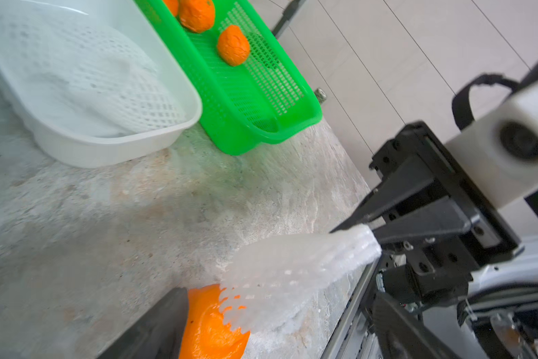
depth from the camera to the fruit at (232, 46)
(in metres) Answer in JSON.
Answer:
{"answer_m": 0.449}
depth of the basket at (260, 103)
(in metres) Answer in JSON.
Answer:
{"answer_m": 0.496}
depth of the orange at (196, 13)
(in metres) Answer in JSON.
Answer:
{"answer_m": 0.419}
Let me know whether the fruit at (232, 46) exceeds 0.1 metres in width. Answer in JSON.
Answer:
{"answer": false}
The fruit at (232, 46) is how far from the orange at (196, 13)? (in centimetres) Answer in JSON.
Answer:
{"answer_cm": 7.9}
